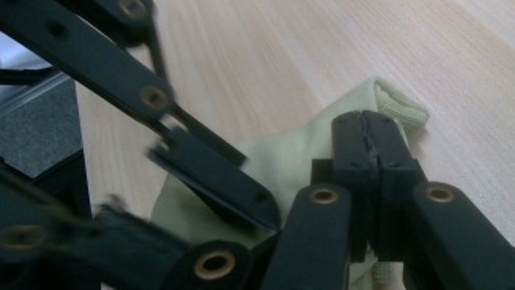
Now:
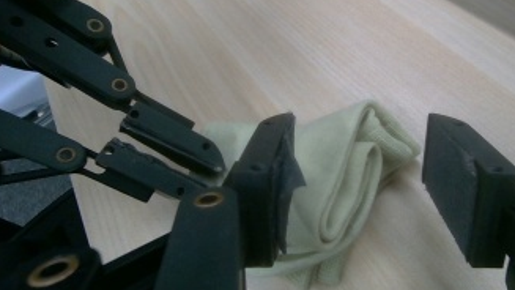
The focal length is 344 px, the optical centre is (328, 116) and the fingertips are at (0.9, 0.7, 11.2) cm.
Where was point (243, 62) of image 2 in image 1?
[287, 46]
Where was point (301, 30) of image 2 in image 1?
[357, 20]
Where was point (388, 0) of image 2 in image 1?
[462, 0]
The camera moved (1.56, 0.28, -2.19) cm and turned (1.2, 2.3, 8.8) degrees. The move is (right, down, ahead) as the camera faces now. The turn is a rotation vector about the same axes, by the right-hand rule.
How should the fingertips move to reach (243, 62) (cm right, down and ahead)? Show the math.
Same point in image 1: (287, 46)
Lens distortion: small
Without the rotation = (287, 46) rotated by (-1.2, -2.3, -8.8) degrees = (263, 61)
Disparity in x = 263 - 243 = 20 px
Pixels from centre = 263 - 328 = -65 px
Depth = (focal length * move right - pixels from centre * move ahead) / disparity = (344 * 1.56 - (-65) * (-2.19)) / 20 = (536.64 - 142.35) / 20 = 394.29 / 20 = 19.7 cm
Right of the camera = (x - centre x) * depth / focal length = (243 - 328) * 19.7 / 344 = -4.9 cm
Down from the camera = (y - centre y) * depth / focal length = (62 - 116) * 19.7 / 344 = -3.1 cm
From the fingertips = (right, down, depth) - fingertips = (-4.9, -3.1, 19.7) - (0.9, 0.7, 11.2) = (-5.8, -3.8, 8.5) cm
Between the fingers? no
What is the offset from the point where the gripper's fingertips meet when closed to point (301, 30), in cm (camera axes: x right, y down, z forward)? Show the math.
Same point in image 1: (357, 20)
Lens distortion: small
Without the rotation = (357, 20) rotated by (-1.2, -2.3, -8.8) degrees = (329, 26)
Disparity in x = 329 - 301 = 28 px
Pixels from centre = 329 - 328 = 1 px
Depth = (focal length * move right - pixels from centre * move ahead) / disparity = (344 * 1.56 - 1 * (-2.19)) / 28 = (536.64 - (-2.19)) / 28 = 538.83 / 28 = 19.2 cm
Right of the camera = (x - centre x) * depth / focal length = (301 - 328) * 19.2 / 344 = -1.5 cm
Down from the camera = (y - centre y) * depth / focal length = (30 - 116) * 19.2 / 344 = -4.8 cm
From the fingertips = (right, down, depth) - fingertips = (-1.5, -4.8, 19.2) - (0.9, 0.7, 11.2) = (-2.4, -5.5, 8.0) cm
Between the fingers? no
